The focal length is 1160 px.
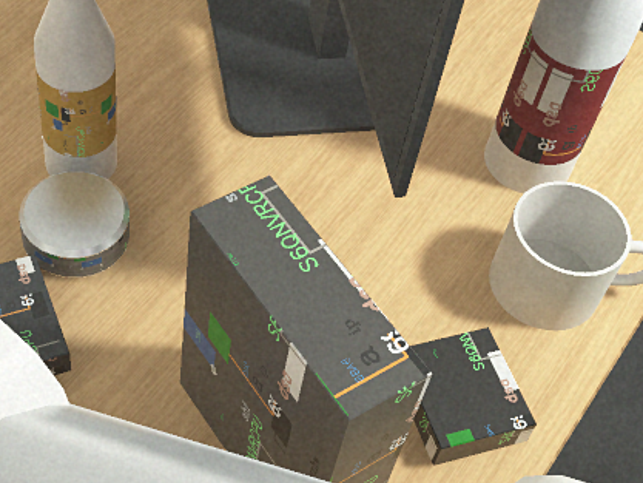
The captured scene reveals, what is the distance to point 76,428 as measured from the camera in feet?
1.70

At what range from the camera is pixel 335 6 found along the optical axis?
100.3cm

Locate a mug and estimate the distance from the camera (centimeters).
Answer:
(566, 243), 96.1 centimeters

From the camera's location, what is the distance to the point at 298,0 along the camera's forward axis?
1094 mm

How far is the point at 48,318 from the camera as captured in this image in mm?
834

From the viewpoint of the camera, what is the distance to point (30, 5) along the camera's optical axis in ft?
3.48

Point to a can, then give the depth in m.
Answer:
[74,224], 0.876 m

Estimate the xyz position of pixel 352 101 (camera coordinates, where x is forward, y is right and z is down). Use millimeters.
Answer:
(1025, 27, -124)

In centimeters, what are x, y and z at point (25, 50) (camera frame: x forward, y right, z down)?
(102.6, -26.7, -17.3)

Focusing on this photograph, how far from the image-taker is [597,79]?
0.89 metres

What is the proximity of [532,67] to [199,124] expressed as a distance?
287 mm

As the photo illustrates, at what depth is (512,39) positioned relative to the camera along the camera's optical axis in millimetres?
1113

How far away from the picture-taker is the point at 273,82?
1.03m

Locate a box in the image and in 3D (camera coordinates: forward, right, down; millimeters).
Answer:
[292,346], at (636, -16, 58)

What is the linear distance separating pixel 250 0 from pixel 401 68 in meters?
0.36
